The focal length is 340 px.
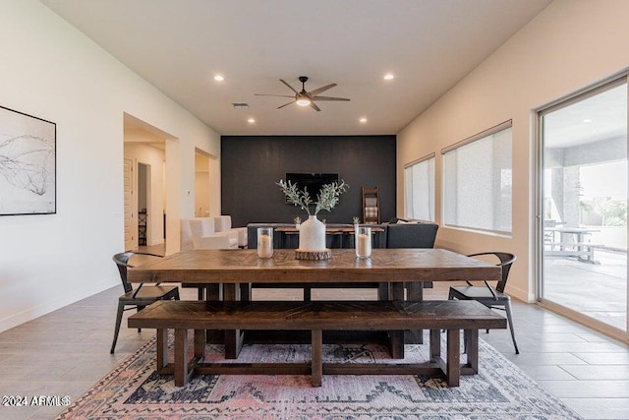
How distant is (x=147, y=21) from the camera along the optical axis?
359cm

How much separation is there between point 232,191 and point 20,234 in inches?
257

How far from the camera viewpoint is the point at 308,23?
143 inches

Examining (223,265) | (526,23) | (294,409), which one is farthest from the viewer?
(526,23)

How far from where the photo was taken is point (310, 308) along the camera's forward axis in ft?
7.05

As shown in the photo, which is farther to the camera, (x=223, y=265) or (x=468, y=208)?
(x=468, y=208)

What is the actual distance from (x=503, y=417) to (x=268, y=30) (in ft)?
13.0

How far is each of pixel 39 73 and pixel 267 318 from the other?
11.0 feet

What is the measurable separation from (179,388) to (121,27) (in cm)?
375

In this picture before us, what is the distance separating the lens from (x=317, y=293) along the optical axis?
4.13 m

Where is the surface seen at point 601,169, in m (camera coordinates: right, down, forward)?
(2.52, -0.35, 2.96)

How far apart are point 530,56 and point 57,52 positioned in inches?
196

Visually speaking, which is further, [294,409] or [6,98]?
[6,98]

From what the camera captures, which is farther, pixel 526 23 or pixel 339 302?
pixel 526 23

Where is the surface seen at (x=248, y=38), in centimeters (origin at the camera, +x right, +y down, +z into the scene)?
(-78, -201, 397)

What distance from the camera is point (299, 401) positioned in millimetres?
1841

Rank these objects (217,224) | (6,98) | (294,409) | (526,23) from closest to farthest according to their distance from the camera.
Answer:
(294,409)
(6,98)
(526,23)
(217,224)

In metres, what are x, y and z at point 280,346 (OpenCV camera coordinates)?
(-0.26, 1.05, 2.60)

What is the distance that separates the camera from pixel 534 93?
11.8ft

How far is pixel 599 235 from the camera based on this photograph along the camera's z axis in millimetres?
3020

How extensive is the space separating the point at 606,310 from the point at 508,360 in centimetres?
137

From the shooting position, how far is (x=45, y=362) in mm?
2289

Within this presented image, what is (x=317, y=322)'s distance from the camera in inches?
77.4
